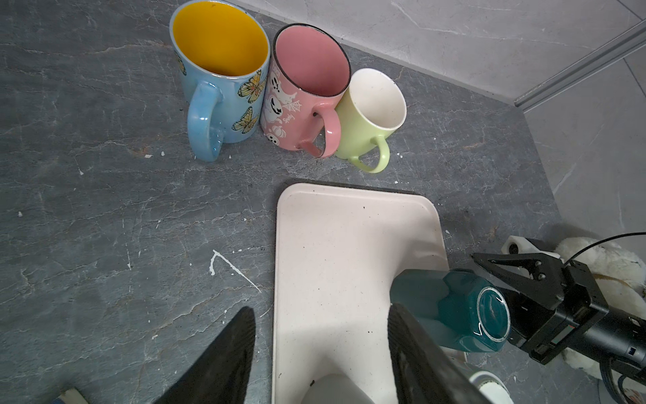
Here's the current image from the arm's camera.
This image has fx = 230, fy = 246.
Input: So is the spot at pixel [64, 256] further from the camera than 50 cm, would you say?
A. Yes
B. No
Output: B. No
Input: How far off is the spot at pixel [150, 148] from whoever took this picture?
A. 93 cm
B. 49 cm
C. 26 cm
D. 176 cm
Output: C. 26 cm
Input: the spot at pixel [117, 90] further than 15 cm from cam
A. No
B. Yes
Output: B. Yes
Input: depth of the spot at pixel [85, 168]
A. 11 cm
B. 5 cm
C. 23 cm
Output: C. 23 cm
Input: At what distance from the camera does the spot at pixel [275, 284] appear?
A. 18 cm
B. 26 cm
Output: B. 26 cm
Input: How far from the camera would you say the spot at pixel [420, 109] is?
A. 47 cm
B. 67 cm
Output: A. 47 cm
